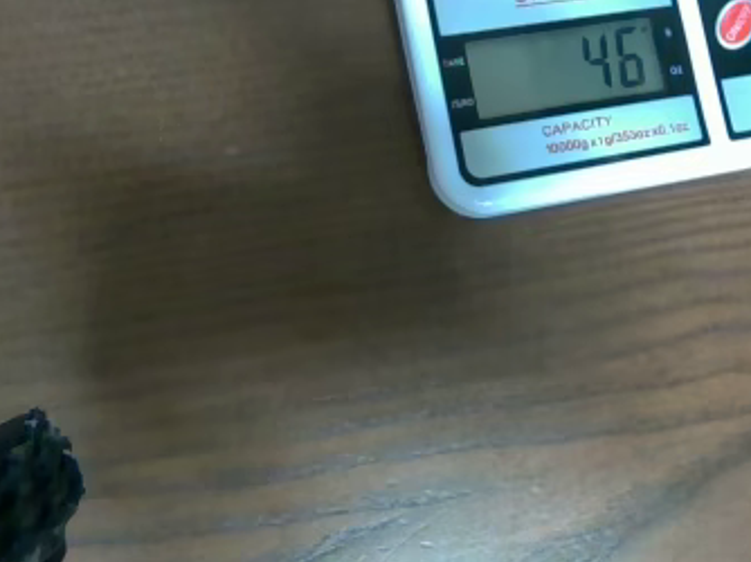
1. Scanning the image like a line of Arabic text, which would you come to first, the red button at (738, 23) or the display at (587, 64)?
The red button
2. Suppose a straight sweep across the picture passes the red button at (738, 23) and then the display. Does it end on the right or left side?
Left
